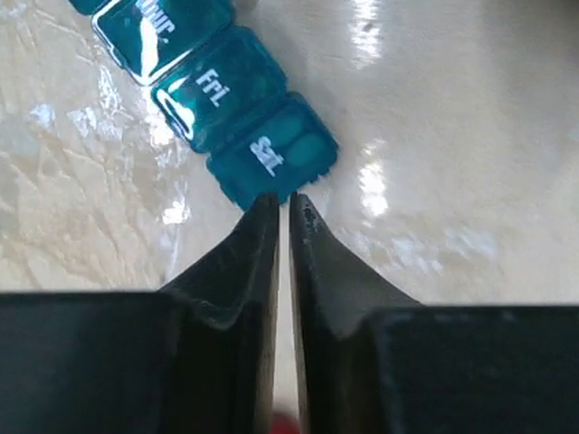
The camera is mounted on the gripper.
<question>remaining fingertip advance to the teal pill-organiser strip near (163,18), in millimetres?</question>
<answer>54 millimetres</answer>
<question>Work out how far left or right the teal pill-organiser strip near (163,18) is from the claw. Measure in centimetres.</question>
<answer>left by 3.8 centimetres</answer>
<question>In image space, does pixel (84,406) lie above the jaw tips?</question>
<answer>no</answer>
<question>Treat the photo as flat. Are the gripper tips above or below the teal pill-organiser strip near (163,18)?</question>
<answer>below</answer>
